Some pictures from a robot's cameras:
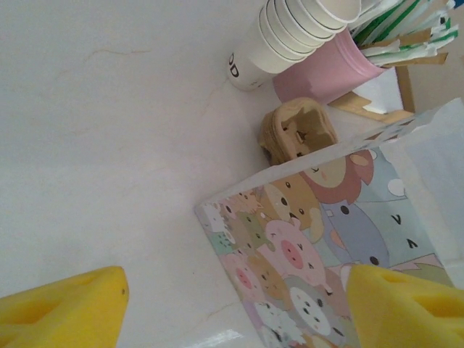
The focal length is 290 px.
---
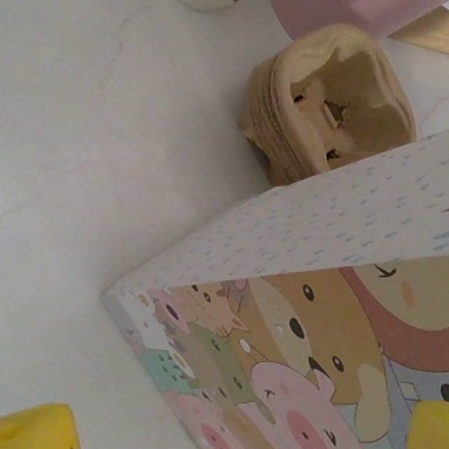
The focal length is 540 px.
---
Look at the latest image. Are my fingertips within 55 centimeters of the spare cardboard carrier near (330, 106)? Yes
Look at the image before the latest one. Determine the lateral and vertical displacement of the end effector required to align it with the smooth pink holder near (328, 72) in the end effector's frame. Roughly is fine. Right 13 centimeters and up 3 centimeters
